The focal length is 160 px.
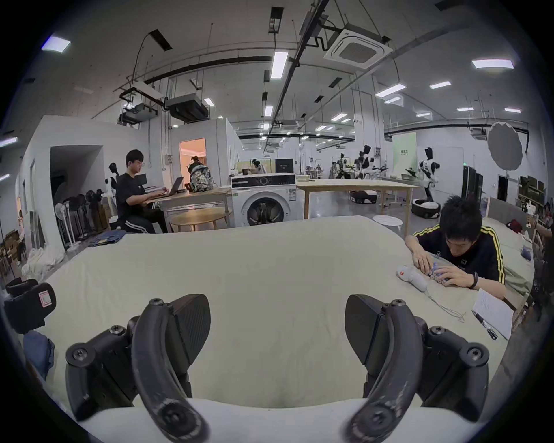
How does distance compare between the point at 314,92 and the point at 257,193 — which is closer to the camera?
the point at 257,193

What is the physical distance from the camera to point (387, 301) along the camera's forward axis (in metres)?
0.35

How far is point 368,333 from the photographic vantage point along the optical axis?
7.0cm

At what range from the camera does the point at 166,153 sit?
5.01 m

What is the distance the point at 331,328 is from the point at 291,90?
30.392ft

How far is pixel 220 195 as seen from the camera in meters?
1.52

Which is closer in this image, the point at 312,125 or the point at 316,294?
the point at 316,294

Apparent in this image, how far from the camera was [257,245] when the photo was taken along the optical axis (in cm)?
74.1

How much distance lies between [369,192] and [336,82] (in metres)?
5.99

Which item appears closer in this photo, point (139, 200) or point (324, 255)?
point (324, 255)

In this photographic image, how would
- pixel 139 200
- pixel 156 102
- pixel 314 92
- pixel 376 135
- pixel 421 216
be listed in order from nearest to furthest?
pixel 139 200 → pixel 421 216 → pixel 156 102 → pixel 376 135 → pixel 314 92

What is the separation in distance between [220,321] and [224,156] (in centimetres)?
641.0

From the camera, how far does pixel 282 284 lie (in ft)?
1.56

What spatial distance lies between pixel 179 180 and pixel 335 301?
6.061 ft

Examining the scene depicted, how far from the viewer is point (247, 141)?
7.67 meters

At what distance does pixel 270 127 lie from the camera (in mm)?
7501

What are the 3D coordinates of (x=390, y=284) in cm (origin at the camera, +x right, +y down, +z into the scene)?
(35.7, 19.7, 41.2)

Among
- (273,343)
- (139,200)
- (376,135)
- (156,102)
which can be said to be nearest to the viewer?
(273,343)

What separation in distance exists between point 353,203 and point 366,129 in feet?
11.65

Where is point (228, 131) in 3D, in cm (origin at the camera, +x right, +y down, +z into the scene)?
(-195.7, -363.7, 580.3)

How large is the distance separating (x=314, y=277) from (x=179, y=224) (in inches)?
62.42

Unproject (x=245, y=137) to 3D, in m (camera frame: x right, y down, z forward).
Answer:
(-1.596, -4.286, 7.605)

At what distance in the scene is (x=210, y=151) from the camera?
563.8 cm
